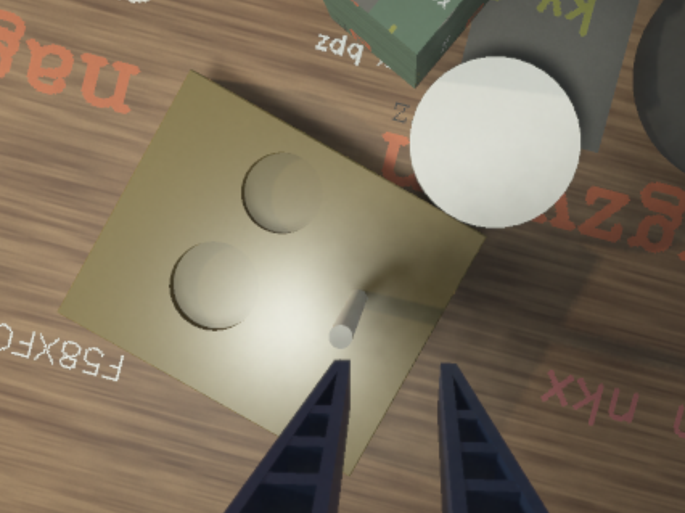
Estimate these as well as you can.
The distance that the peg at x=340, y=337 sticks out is 2.1 in.
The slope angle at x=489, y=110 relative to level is 0°.
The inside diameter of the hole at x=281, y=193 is 1.0 in.
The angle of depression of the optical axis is 81°.
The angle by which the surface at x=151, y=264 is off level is 0°.
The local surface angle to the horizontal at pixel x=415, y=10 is 0°.
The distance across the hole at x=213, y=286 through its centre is 1.1 in.
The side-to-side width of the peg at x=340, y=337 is 0.2 in.
